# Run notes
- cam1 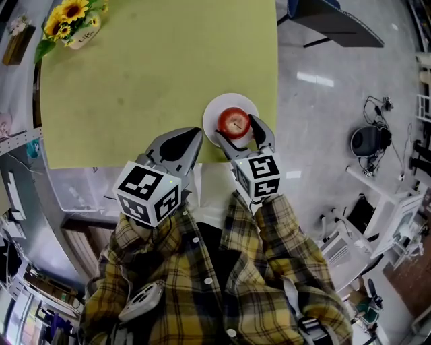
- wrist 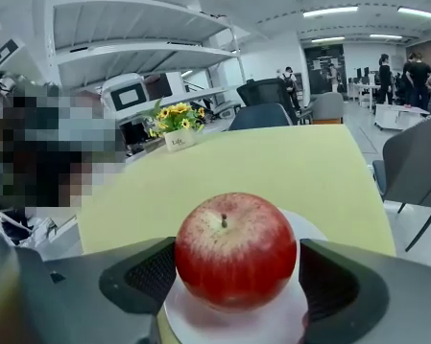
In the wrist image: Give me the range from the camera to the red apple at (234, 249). 6.6 centimetres
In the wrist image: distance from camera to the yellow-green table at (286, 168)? 24.9 centimetres
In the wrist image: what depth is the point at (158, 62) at 119.1 centimetres
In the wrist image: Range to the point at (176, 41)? 153.5 centimetres
